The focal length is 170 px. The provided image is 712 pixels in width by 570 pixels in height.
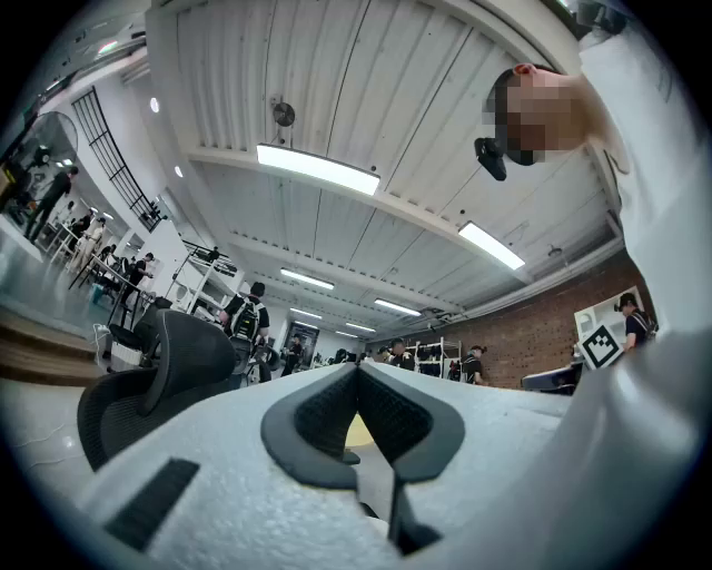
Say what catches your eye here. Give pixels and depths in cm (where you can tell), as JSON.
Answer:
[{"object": "square marker", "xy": [601, 344]}, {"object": "white sleeve", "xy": [668, 244]}, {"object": "brick wall", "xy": [534, 335]}, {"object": "ceiling light strip", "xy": [318, 168], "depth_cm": 129.0}, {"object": "black mesh chair", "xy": [156, 379]}]

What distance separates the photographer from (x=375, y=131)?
1220 millimetres

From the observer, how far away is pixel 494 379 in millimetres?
2384

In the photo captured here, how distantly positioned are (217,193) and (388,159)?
2.68m

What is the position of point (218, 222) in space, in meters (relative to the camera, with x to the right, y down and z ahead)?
(-2.664, -1.155, 2.604)

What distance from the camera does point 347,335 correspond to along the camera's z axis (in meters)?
5.50

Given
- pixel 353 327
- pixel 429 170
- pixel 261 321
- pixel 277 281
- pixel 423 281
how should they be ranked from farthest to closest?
pixel 353 327 → pixel 277 281 → pixel 423 281 → pixel 261 321 → pixel 429 170

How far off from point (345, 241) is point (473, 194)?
1.90 m

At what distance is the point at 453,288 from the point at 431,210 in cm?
203.6

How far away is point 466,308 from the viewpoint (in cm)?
378.1

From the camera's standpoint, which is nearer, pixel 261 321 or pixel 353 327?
pixel 261 321

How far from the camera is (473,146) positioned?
108.5 centimetres

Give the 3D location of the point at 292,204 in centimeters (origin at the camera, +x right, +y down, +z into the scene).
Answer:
(-91.5, -110.3, 217.5)

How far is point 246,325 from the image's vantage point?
1834 mm

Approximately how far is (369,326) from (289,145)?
15.855 ft

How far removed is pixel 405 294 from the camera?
363.8 cm

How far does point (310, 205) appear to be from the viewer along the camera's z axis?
2.15 metres
